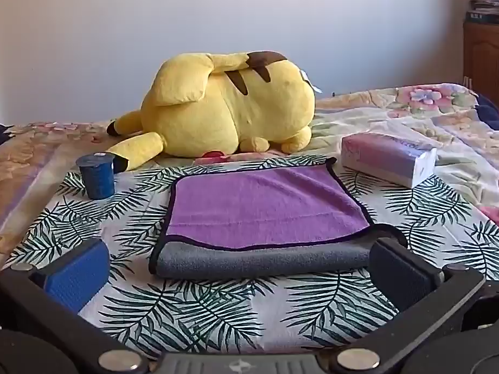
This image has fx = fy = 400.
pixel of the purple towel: (266, 203)
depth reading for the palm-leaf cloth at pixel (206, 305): 0.401 m.
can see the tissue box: Yes.
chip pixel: Not in frame.
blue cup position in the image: (97, 174)
